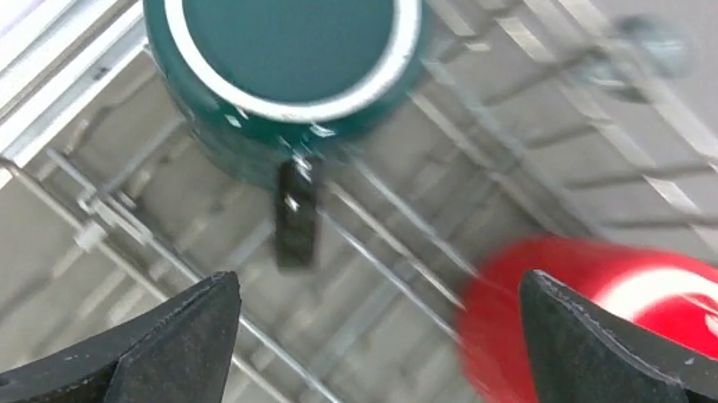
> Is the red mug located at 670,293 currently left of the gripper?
no
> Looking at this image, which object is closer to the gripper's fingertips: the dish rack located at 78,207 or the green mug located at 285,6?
the green mug
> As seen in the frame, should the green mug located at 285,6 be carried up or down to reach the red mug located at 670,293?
down
